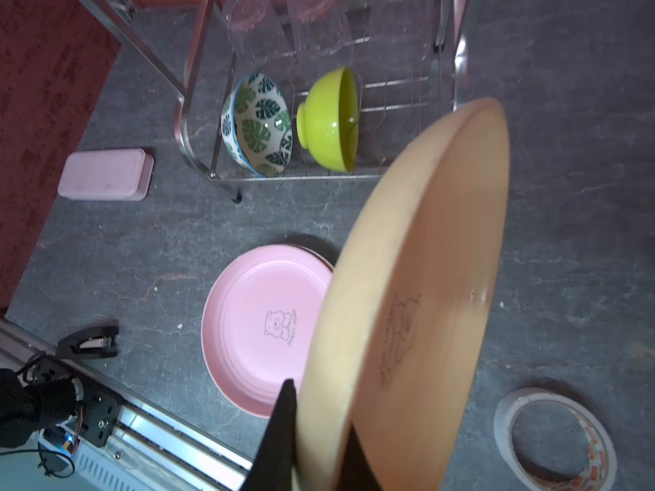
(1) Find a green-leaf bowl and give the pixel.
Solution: (258, 123)
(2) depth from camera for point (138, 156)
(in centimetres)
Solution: 48.4 cm
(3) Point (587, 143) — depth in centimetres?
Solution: 37.2 cm
